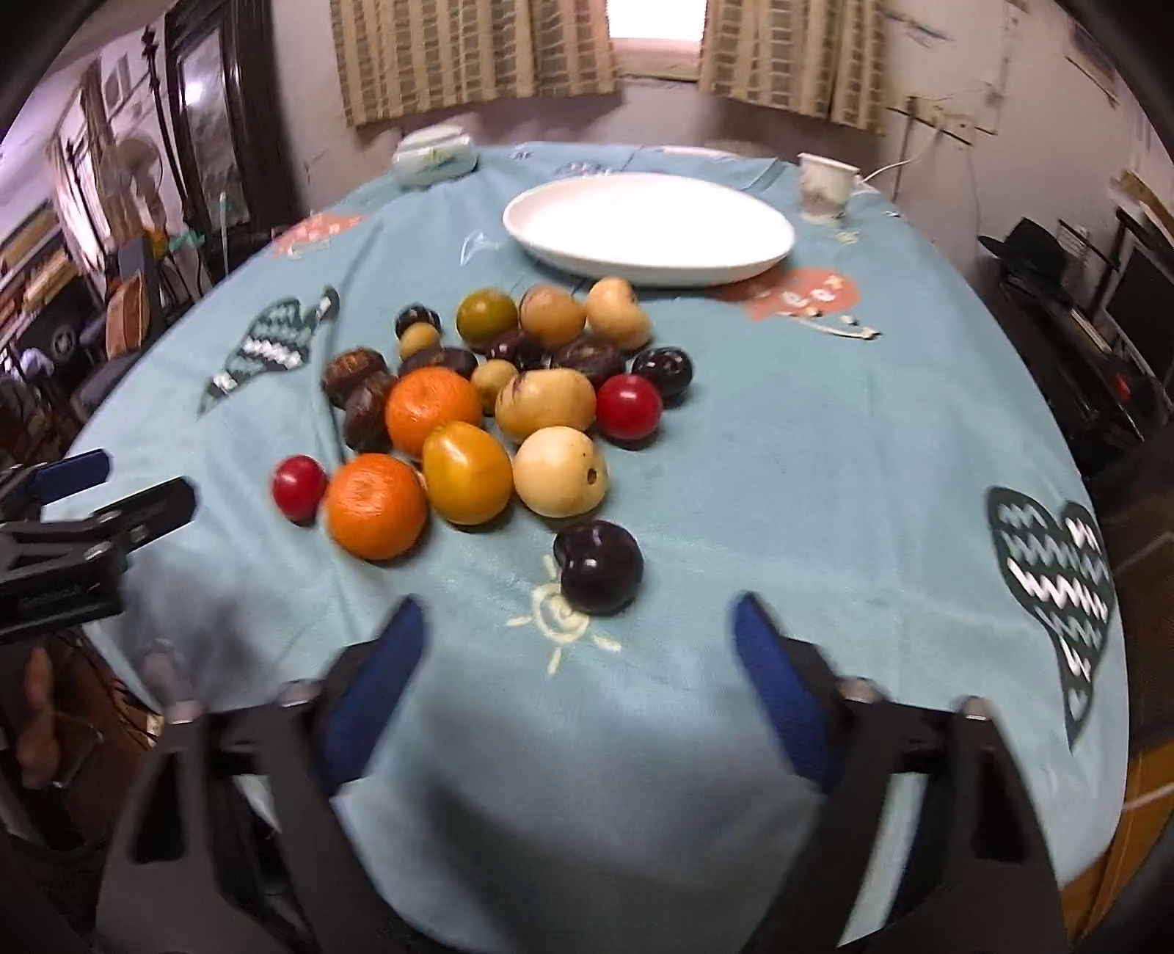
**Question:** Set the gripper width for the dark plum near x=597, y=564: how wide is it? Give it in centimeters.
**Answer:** 3.0 cm

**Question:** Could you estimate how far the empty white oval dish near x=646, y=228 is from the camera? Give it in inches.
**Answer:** 14.7 in

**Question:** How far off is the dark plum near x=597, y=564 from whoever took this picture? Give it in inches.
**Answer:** 6.0 in

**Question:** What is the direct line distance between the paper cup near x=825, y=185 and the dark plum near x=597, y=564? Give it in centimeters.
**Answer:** 49.8 cm

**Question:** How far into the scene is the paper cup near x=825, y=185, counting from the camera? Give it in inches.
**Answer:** 14.6 in

